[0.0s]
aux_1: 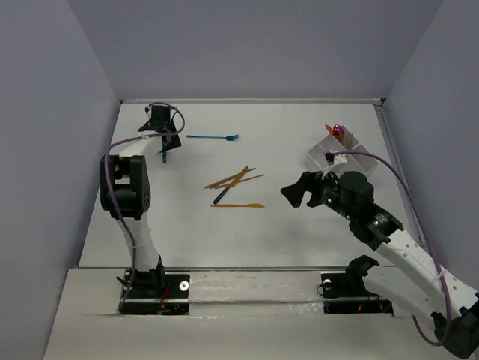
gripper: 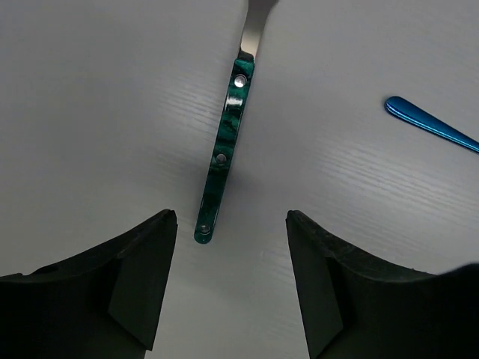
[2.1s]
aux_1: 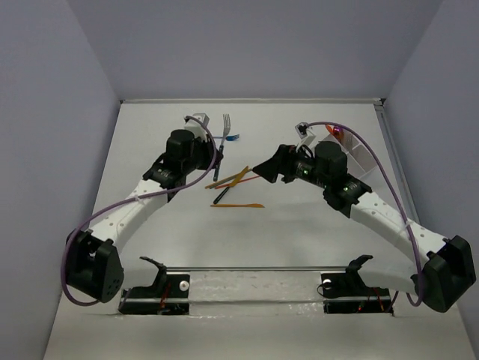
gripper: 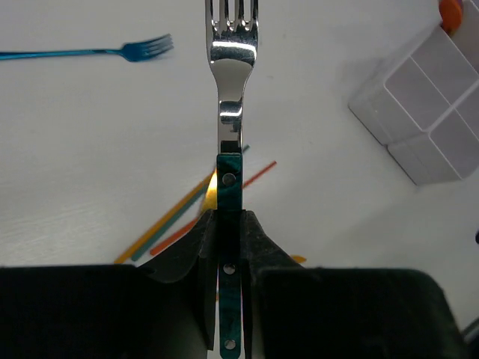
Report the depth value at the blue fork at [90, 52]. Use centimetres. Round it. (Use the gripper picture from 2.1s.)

Maybe 31 cm.

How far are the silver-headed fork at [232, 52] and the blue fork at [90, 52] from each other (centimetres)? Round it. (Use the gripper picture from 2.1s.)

About 25 cm, straight-line.

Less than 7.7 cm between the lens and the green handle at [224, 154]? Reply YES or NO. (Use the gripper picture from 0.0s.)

NO.

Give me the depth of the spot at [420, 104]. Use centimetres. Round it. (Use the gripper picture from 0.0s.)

Depth: 17 cm.

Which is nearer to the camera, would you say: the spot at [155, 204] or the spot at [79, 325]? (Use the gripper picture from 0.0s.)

The spot at [79, 325] is closer.

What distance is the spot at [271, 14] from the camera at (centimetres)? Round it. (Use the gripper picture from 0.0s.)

The spot at [271, 14] sits about 16 cm away.

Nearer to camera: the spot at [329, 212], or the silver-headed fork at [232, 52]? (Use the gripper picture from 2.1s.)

The nearer one is the silver-headed fork at [232, 52].

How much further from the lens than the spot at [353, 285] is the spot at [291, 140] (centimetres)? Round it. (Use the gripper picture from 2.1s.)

Estimated 36 cm.

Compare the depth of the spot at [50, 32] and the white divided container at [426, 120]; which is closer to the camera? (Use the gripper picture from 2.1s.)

Pretty sure it's the spot at [50, 32].

